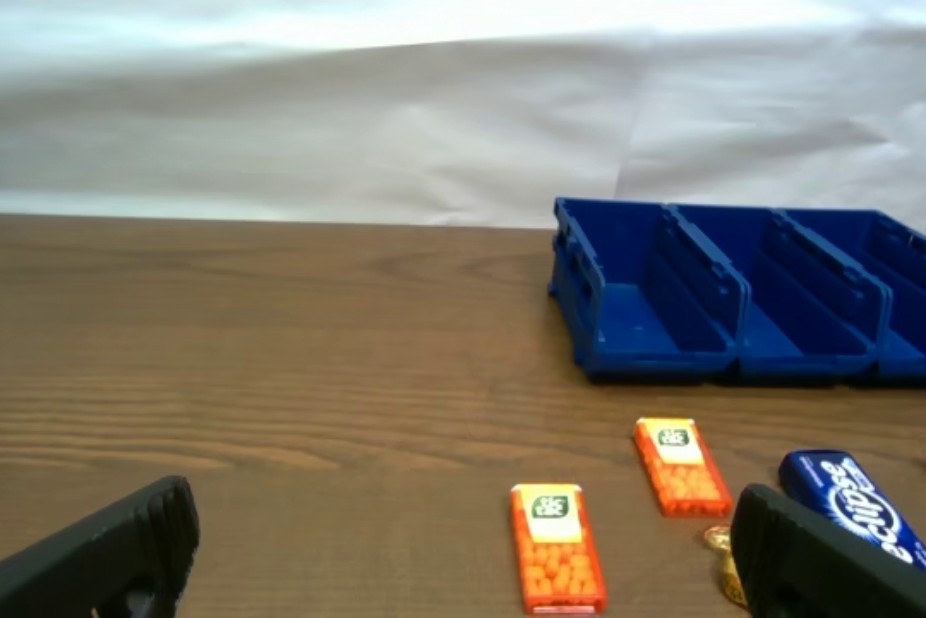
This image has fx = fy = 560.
finger alignment to the gold-wrapped candy at pixel (x=717, y=534):
5.1 inches right; 6.3 inches down
gripper tip distance to the orange box at pixel (x=688, y=481):
10.2 inches
distance, fingertips to the blue pack at pixel (x=825, y=479):
11.7 inches
the gold-wrapped candy at pixel (x=717, y=534) ahead of fingertips along the approach axis:
5.7 inches
